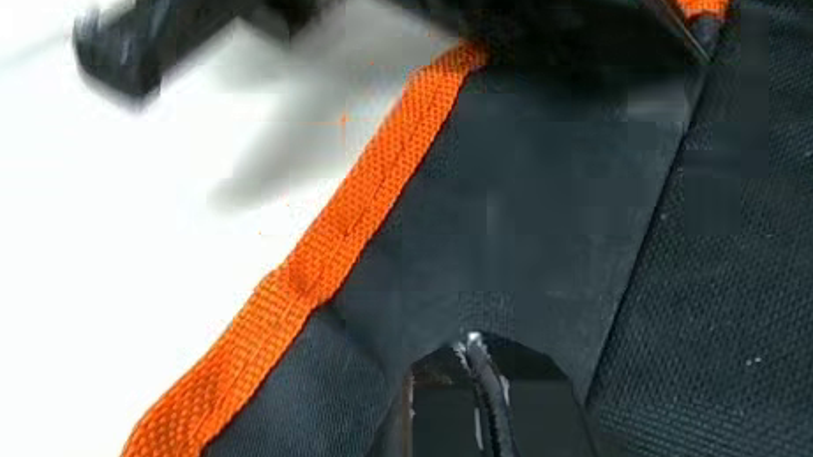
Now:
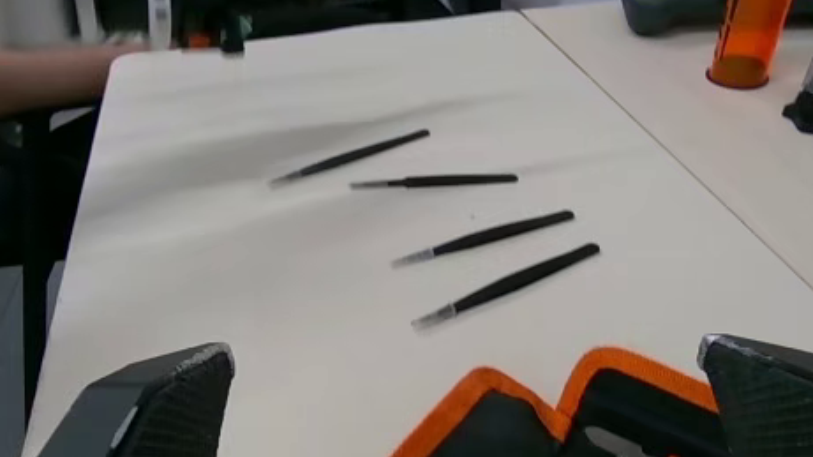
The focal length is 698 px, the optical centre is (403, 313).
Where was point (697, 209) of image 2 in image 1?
out of view
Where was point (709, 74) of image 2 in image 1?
out of view
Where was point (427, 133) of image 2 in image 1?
out of view
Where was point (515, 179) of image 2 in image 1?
out of view
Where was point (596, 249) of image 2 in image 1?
out of view
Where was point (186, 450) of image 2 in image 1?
on the gripper
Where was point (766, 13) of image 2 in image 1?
out of view
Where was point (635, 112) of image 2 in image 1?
out of view
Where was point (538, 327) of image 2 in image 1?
out of view
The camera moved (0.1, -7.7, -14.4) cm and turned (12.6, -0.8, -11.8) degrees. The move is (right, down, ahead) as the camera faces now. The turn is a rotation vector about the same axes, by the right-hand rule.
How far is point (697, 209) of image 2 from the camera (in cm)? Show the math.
Match in image 1: out of view, so can't triangulate
Estimated depth ≈ 43.3 cm
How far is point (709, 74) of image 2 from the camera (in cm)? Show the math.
Match in image 1: out of view, so can't triangulate
Estimated depth ≈ 58.0 cm
